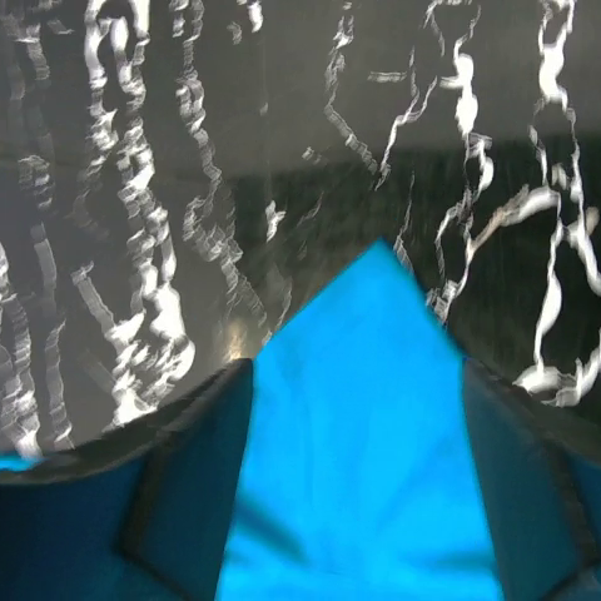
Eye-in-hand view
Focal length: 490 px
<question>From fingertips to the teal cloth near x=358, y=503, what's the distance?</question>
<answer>The fingertips are 0.127 metres from the teal cloth near x=358, y=503.</answer>
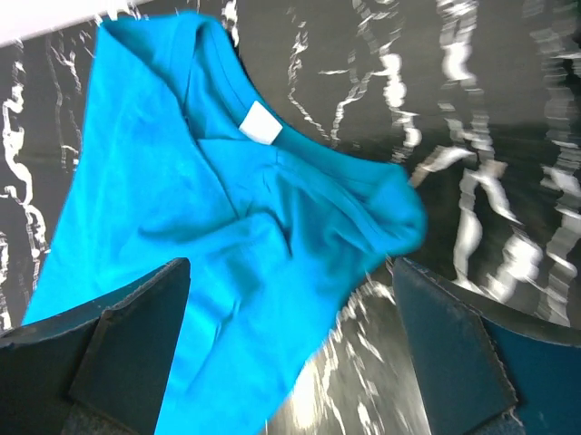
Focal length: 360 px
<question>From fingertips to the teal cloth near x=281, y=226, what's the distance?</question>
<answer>The fingertips are 0.063 metres from the teal cloth near x=281, y=226.</answer>
